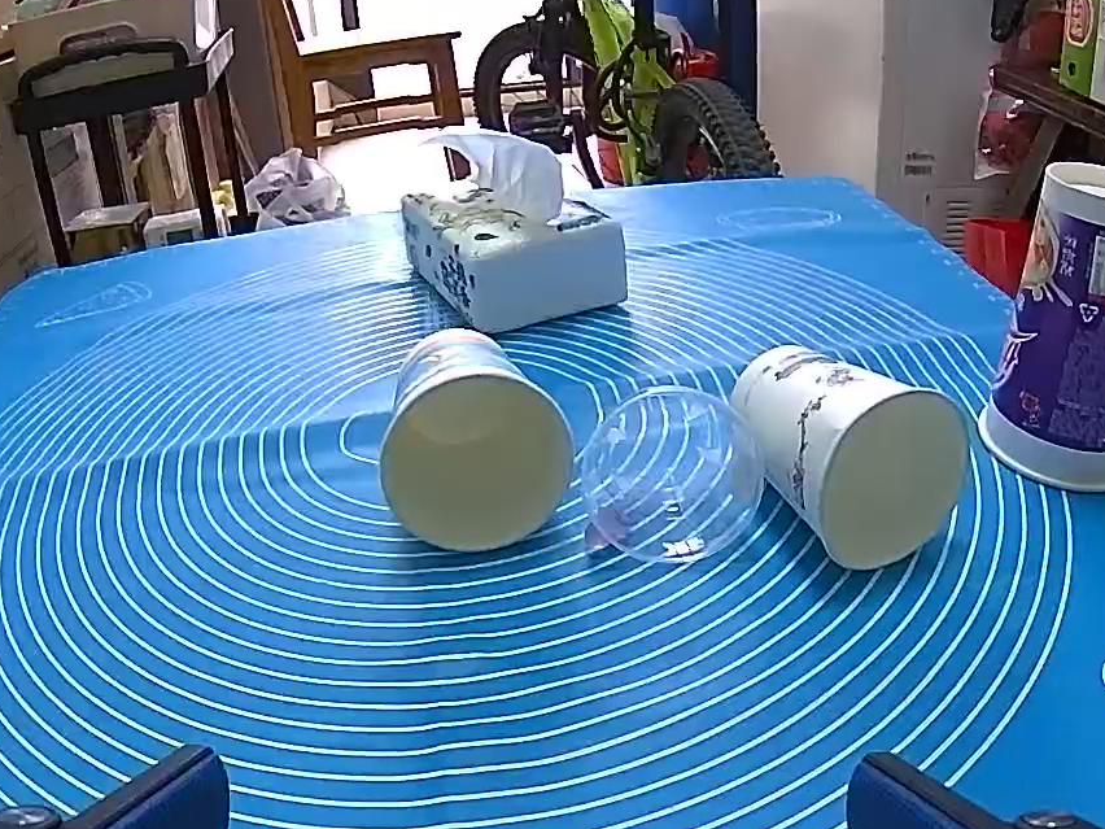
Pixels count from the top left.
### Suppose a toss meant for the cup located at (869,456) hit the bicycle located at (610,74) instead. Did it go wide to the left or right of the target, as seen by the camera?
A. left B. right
A. left

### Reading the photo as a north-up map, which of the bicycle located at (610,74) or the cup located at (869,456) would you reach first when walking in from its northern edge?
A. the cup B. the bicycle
B. the bicycle

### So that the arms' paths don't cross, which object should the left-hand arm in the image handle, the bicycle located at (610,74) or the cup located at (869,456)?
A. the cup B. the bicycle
B. the bicycle

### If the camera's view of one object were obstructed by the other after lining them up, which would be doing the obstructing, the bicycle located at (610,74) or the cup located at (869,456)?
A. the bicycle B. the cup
B. the cup

